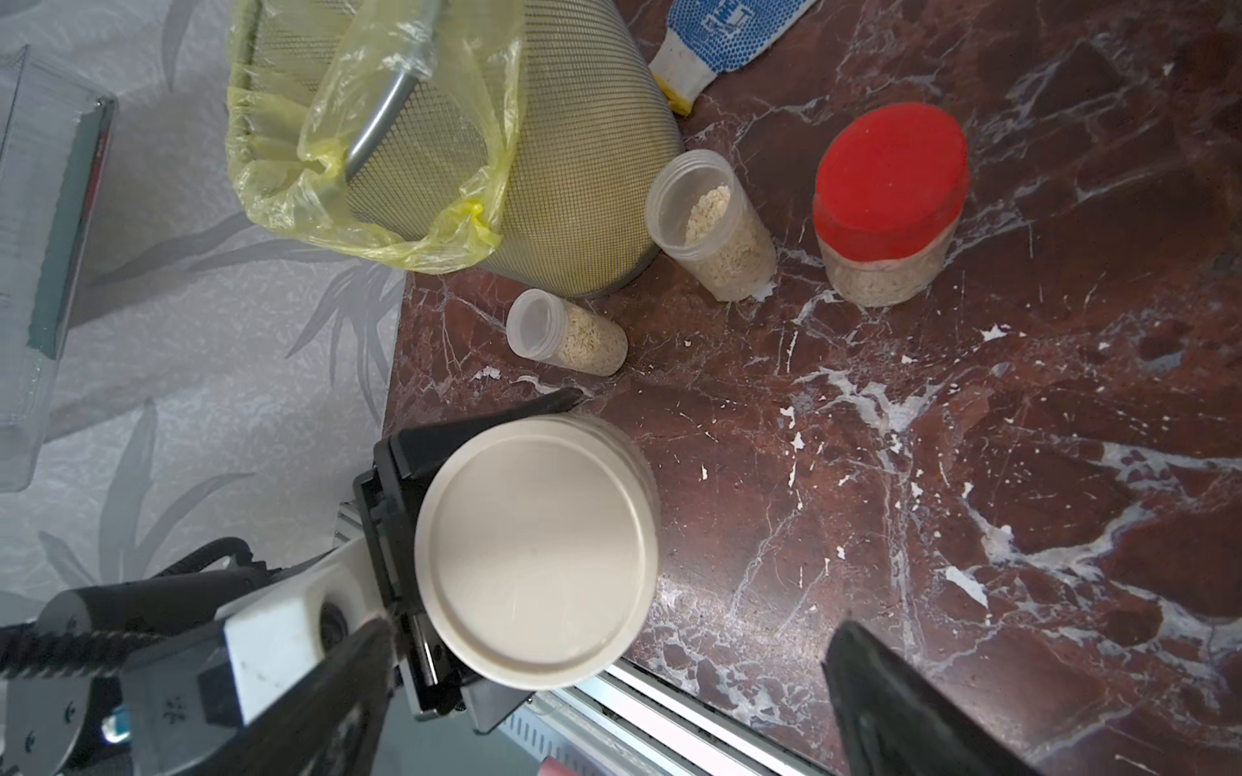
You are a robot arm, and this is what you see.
Question: Could you tell me whether the beige lid would fit into a gap 18 centimetres wide? True or false?
Answer: true

